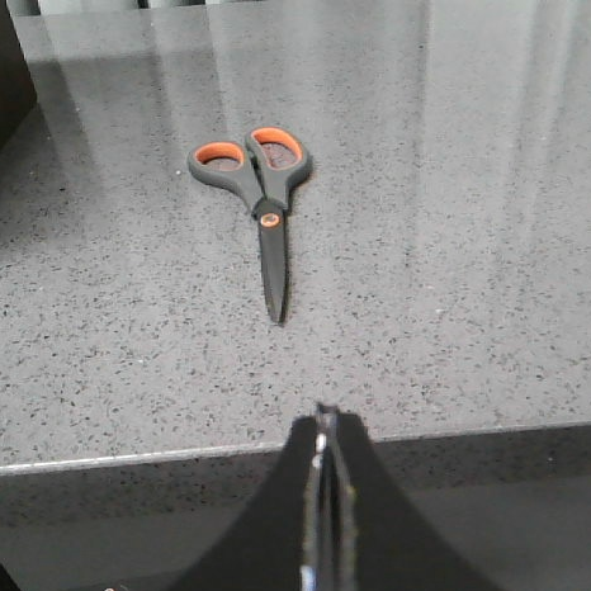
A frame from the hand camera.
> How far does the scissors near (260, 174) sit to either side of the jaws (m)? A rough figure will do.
0.04 m left.
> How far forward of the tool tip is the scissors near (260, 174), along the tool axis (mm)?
315 mm.
